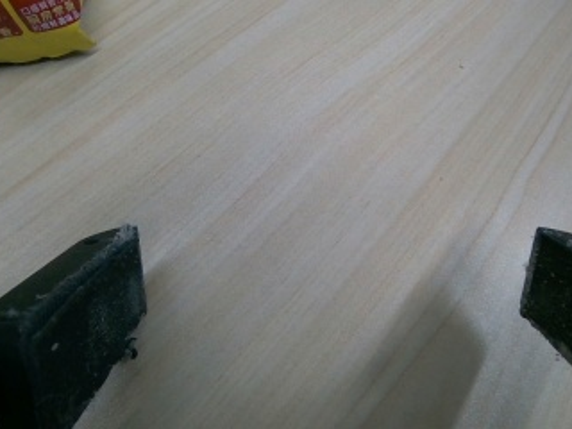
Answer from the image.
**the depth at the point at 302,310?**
10.2 centimetres

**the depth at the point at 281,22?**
14.3 centimetres

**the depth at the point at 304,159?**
12.1 centimetres

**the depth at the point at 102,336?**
7.0 centimetres

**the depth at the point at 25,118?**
11.7 centimetres

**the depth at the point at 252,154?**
12.0 centimetres

